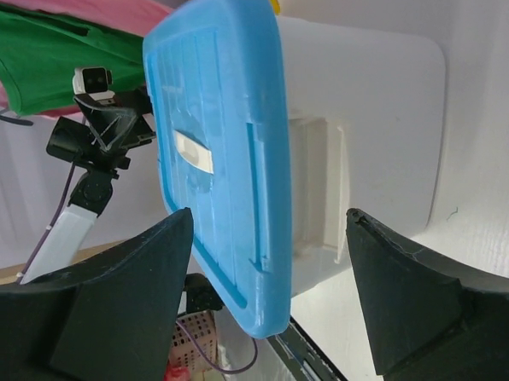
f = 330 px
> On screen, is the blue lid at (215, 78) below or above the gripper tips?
In the image, the blue lid at (215, 78) is above the gripper tips.
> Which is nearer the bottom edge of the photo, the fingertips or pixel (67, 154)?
The fingertips are closer to the bottom edge than pixel (67, 154).
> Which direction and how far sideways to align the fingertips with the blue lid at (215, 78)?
Best guess: 3.4 centimeters to the left.
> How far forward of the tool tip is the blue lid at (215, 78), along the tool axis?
Looks like 10.2 centimeters.
